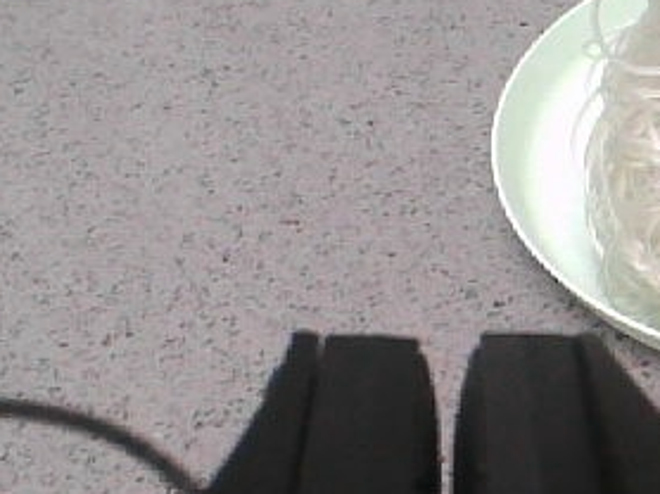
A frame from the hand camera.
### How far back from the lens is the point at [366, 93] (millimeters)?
424 millimeters

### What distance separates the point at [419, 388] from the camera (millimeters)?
106 millimeters

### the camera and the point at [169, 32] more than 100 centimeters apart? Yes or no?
no

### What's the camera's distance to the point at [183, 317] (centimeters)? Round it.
37 centimeters

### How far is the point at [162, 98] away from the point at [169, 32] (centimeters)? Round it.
4 centimeters

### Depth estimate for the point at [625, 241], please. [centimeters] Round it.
30 centimeters

